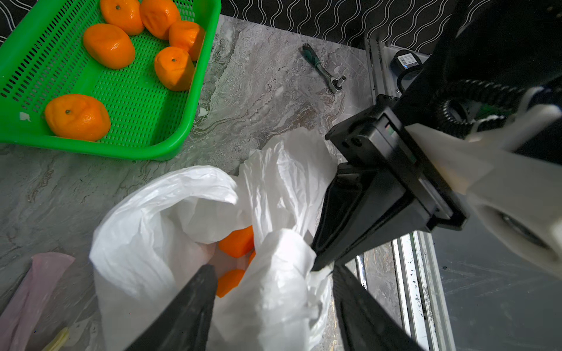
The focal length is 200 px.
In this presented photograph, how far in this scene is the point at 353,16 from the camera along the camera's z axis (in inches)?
21.59

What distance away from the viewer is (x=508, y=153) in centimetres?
7.6

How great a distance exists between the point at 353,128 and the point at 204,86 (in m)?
0.383

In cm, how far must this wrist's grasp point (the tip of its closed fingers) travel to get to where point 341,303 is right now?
3.0

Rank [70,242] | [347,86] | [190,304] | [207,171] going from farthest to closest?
[347,86] → [70,242] → [207,171] → [190,304]

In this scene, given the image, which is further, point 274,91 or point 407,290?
point 274,91

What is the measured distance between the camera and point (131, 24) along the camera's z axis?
1.321 ft

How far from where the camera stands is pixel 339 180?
16.4cm

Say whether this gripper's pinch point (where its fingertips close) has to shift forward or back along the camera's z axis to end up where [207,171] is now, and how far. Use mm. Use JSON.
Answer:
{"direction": "forward", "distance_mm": 47}

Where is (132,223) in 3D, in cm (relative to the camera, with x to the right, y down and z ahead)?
(-8.5, 3.1, 11.5)

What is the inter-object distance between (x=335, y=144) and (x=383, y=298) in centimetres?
32.7

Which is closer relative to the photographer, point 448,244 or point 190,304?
point 190,304

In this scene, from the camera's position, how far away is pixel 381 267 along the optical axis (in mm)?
358

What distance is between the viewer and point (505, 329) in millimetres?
357

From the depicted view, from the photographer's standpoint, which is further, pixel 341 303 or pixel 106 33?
pixel 106 33

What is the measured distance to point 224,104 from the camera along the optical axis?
421mm

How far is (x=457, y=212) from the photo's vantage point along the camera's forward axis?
134 millimetres

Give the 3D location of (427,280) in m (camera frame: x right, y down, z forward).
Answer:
(0.279, 0.198, 0.363)

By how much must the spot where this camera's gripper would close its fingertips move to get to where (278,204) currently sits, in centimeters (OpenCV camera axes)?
(0.1, -2.4, 5.0)

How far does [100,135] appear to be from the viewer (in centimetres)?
32.9

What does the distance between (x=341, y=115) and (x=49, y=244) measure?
0.561m

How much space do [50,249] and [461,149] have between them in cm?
47.0

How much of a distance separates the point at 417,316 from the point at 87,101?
64.2cm

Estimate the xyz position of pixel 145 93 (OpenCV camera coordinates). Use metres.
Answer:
(-0.261, -0.135, 0.391)

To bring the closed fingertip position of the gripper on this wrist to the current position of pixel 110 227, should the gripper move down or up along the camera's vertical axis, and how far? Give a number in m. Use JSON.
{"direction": "up", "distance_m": 0.018}

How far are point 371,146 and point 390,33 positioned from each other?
2.101ft

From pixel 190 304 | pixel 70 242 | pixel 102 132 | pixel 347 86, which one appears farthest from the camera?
pixel 347 86
